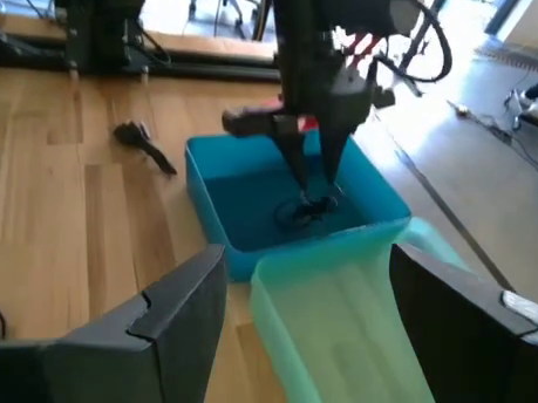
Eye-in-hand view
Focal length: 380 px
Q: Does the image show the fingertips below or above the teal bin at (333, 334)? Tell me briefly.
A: The fingertips appear above the teal bin at (333, 334) in the image.
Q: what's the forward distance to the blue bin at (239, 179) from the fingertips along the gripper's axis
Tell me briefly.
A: 42.1 centimeters ahead.
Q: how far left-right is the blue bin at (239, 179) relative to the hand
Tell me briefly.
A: Close to 6.9 centimeters left.
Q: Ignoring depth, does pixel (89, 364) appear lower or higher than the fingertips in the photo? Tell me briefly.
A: Pixel (89, 364) is lower in the photo.
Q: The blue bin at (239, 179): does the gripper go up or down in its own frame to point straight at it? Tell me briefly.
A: Move down.
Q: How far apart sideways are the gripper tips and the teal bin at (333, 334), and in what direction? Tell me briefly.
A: Probably 4.7 centimeters right.
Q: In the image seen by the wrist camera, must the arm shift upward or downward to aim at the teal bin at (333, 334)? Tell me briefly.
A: That's a move down.
